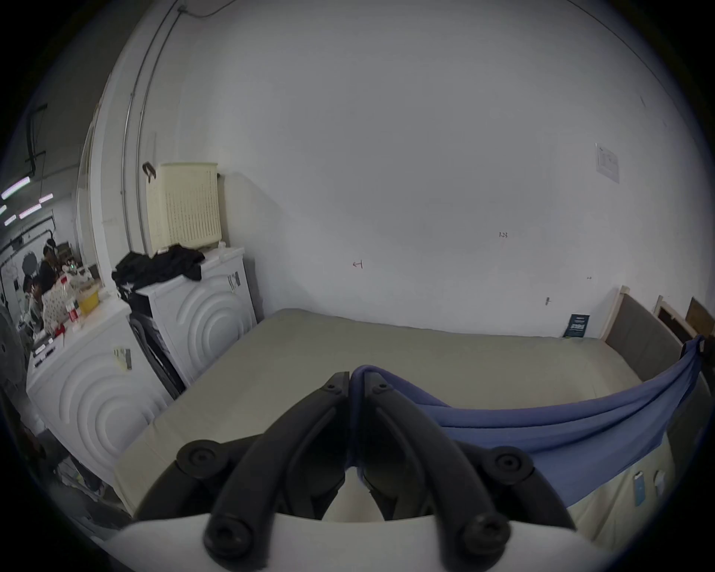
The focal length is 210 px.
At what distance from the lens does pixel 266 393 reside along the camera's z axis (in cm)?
58.4

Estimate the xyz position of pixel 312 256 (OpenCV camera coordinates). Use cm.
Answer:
(-22.4, -15.3, 102.3)

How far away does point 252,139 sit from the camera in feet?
2.796

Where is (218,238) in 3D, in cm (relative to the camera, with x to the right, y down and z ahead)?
(-78.3, -27.5, 100.4)

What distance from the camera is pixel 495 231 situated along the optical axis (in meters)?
0.751

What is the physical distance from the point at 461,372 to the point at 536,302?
1.859 feet

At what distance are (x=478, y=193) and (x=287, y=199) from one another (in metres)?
0.865

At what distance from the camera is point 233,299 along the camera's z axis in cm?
94.2

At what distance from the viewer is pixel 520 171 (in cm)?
61.8

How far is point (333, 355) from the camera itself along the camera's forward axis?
2.540ft

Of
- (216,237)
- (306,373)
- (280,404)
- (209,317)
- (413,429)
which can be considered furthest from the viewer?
(216,237)

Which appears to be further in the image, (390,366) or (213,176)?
(213,176)

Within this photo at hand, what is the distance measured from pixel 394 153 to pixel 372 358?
82.1cm

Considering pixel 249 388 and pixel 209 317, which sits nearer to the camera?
pixel 249 388

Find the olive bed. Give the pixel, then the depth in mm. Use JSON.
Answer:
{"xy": [387, 361], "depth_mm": 751}

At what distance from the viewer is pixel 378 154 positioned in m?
0.761

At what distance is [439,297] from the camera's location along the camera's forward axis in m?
0.928

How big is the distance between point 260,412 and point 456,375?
2.150 feet
